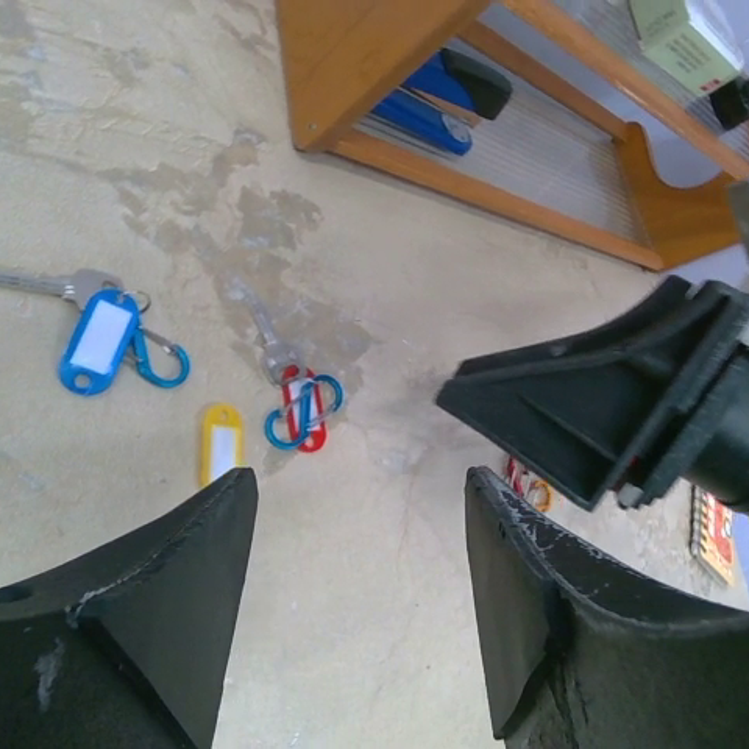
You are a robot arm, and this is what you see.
Input: Would a small leftward shift of the gripper, as seen by the wrist camera, take it toward or away from the blue-tagged key at pixel column 110, row 320?
A: away from
B: toward
Output: B
Input: In standard image coordinates, is the x value of the blue carabiner clip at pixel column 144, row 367 greater than half the image width?
A: no
B: yes
Output: A
